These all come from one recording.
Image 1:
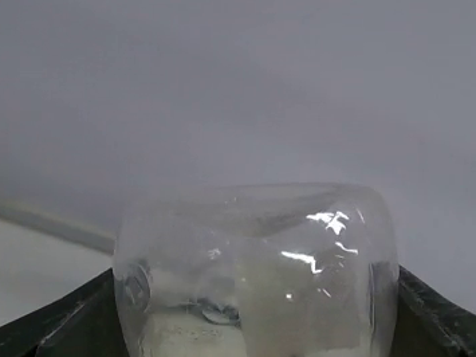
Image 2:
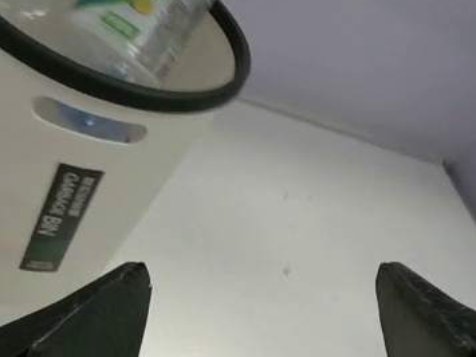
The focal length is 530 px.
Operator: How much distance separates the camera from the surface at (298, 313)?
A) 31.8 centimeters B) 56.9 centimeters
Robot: B) 56.9 centimeters
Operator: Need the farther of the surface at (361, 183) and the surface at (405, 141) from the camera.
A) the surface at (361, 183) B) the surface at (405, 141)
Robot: B) the surface at (405, 141)
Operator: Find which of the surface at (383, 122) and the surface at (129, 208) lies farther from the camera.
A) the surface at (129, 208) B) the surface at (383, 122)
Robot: B) the surface at (383, 122)
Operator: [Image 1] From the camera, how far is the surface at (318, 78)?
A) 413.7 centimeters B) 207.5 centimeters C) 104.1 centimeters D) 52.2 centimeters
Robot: D) 52.2 centimeters
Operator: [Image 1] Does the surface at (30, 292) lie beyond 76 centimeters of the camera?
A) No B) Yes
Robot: A) No
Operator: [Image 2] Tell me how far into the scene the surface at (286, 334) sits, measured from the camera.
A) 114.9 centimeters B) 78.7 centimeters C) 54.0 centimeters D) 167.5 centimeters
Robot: C) 54.0 centimeters
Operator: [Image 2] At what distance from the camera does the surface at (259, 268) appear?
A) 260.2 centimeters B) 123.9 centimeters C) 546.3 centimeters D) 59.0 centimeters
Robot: D) 59.0 centimeters
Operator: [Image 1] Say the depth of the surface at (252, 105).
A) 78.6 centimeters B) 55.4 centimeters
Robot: B) 55.4 centimeters
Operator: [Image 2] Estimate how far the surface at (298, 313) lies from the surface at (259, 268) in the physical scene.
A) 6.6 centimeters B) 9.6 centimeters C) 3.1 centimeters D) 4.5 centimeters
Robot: A) 6.6 centimeters
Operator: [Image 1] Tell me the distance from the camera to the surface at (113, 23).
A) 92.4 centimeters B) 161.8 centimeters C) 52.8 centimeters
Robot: C) 52.8 centimeters
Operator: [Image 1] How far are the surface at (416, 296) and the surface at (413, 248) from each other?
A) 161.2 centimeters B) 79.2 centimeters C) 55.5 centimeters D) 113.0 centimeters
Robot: C) 55.5 centimeters
